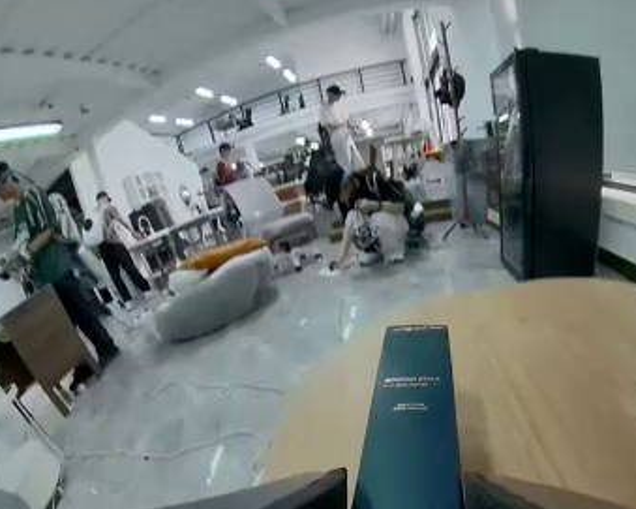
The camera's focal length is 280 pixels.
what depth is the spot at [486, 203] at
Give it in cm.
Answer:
Estimated at 232.2 centimeters.
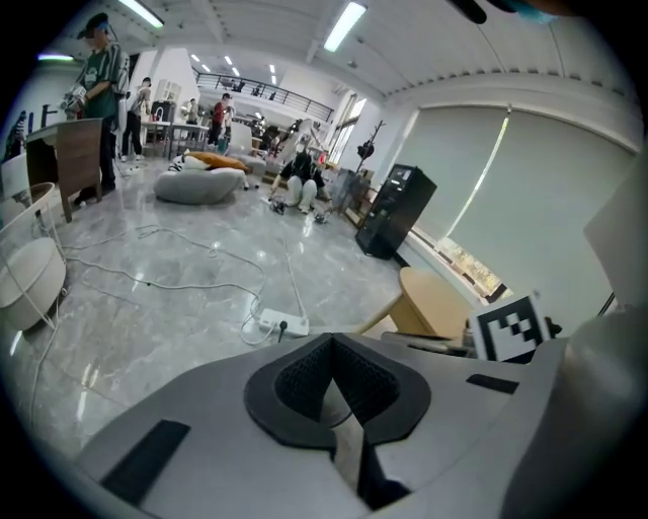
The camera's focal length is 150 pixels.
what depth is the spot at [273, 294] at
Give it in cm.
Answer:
Estimated at 76.7 centimeters.
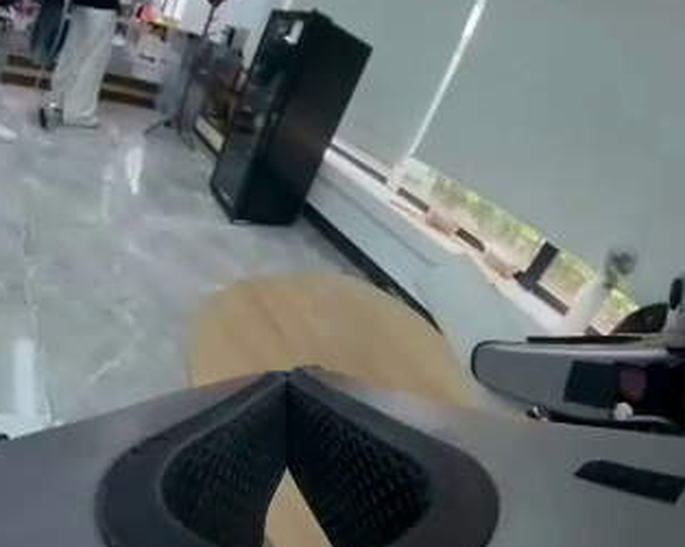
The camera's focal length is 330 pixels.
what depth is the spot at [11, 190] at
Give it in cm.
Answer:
Estimated at 87.3 centimeters.
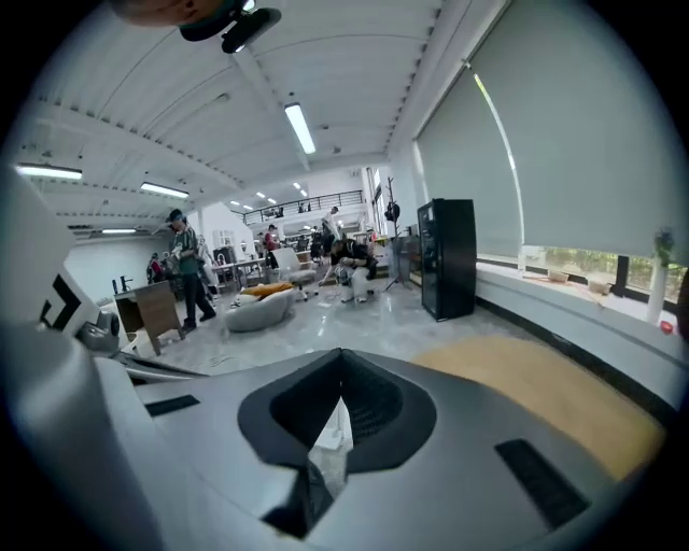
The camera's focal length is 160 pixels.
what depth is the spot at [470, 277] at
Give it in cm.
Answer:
Estimated at 121.6 centimeters.
